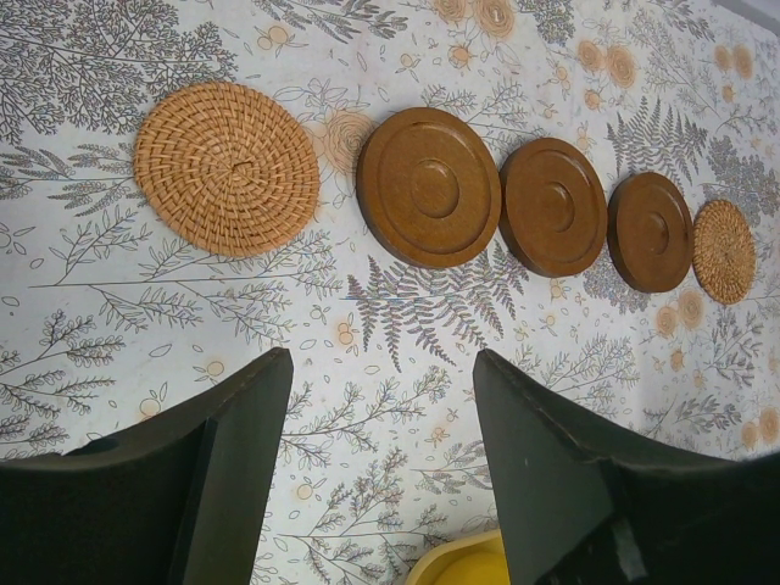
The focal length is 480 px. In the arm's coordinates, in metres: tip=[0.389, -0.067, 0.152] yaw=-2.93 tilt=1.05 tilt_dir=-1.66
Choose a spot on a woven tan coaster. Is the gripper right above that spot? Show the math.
Woven tan coaster: pixel (227, 167)
Spot straight below the gripper: (272, 353)
Offset right in the image ≈ -0.030 m
Offset up in the image ≈ 0.103 m
Image right, in the arm's axes = (cos(yaw), sin(yaw)) = (cos(-2.93), sin(-2.93)) = (-0.978, -0.210)
Image up, in the arm's axes = (-sin(yaw), cos(yaw)) = (0.210, -0.978)
Move = offset right × image right + offset up × image up = -0.030 × (-0.978, -0.210) + 0.103 × (0.210, -0.978) = (0.051, -0.094) m
Target = tip + move = (0.389, -0.067) + (0.051, -0.094) = (0.440, -0.161) m
Distance to move = √(0.051² + (-0.094)²) = 0.107 m
Lined up (within 0.02 m)? 0.107 ≥ 0.02, so no
